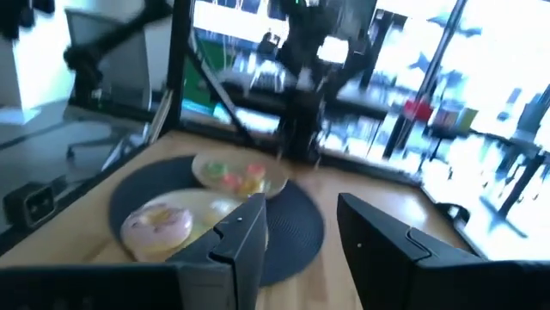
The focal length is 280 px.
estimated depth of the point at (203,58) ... 0.73 m.
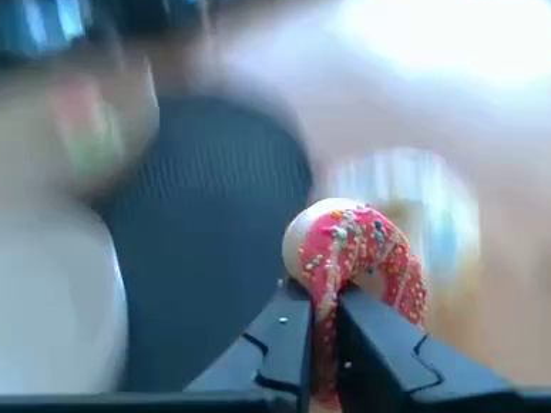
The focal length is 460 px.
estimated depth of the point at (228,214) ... 0.30 m.
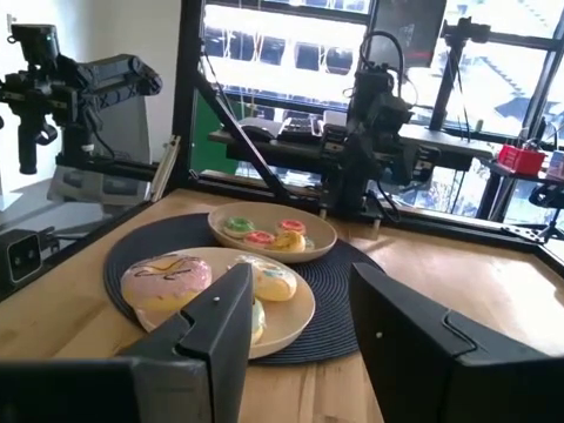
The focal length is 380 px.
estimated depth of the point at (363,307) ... 0.09 m.
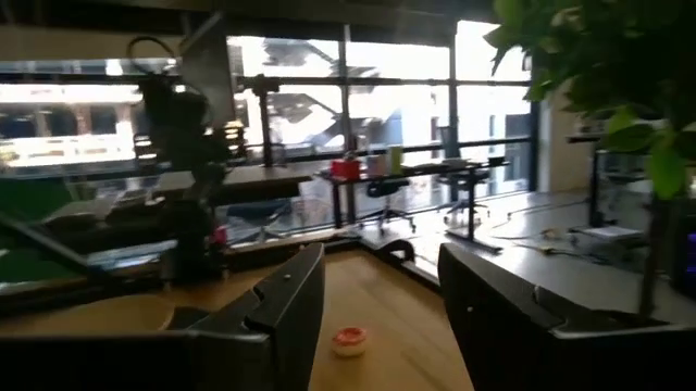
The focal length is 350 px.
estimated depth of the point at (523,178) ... 5.15 m.
